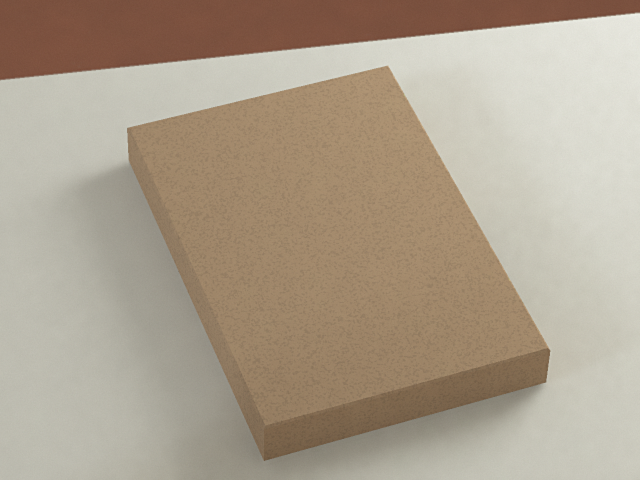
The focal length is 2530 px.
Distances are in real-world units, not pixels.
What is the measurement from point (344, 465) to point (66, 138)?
0.203 meters

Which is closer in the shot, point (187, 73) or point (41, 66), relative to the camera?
point (187, 73)

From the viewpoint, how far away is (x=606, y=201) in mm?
1020

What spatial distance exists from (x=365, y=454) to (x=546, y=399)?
0.074 metres

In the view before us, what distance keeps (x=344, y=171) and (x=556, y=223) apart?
8.8cm

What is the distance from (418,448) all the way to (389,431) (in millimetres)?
13

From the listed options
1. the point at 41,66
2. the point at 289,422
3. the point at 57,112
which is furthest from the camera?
the point at 41,66

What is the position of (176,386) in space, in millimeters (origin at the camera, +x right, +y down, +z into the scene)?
(-54, 55, 948)

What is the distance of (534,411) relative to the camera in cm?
94.3

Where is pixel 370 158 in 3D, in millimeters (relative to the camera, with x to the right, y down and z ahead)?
(20, -32, 1005)

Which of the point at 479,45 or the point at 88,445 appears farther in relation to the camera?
the point at 479,45

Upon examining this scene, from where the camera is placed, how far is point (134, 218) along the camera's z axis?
1008 millimetres

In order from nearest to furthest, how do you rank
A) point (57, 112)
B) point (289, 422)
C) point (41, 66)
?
point (289, 422) < point (57, 112) < point (41, 66)

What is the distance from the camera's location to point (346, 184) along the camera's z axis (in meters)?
0.995

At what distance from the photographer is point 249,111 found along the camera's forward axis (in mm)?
1023

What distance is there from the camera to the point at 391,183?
39.21 inches

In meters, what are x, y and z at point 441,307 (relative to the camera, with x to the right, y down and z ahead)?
(0.046, 0.025, 0.951)

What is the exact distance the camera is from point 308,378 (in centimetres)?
92.6

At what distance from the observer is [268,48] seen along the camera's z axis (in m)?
2.912

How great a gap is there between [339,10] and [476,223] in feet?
6.549

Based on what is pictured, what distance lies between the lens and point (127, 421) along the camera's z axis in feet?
3.071

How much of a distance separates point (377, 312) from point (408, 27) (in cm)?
201.4

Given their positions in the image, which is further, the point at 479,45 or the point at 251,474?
the point at 479,45
